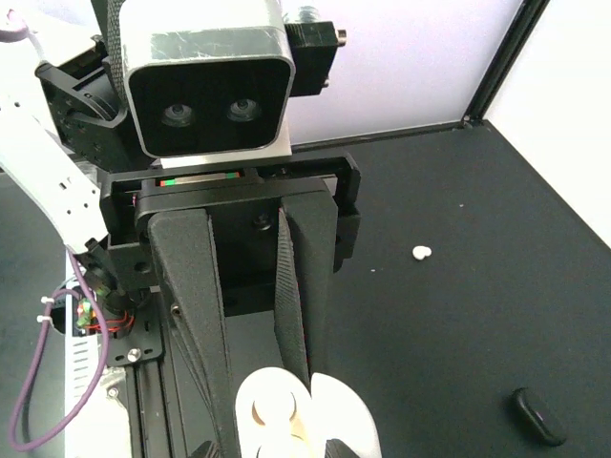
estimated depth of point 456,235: 70 cm
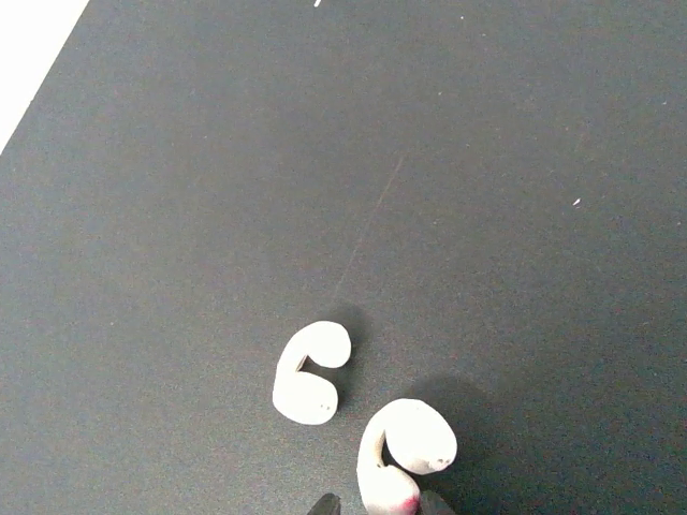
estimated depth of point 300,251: 15 cm
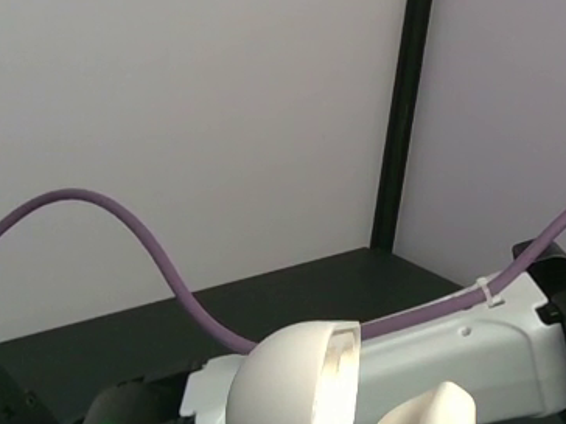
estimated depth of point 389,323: 33 cm
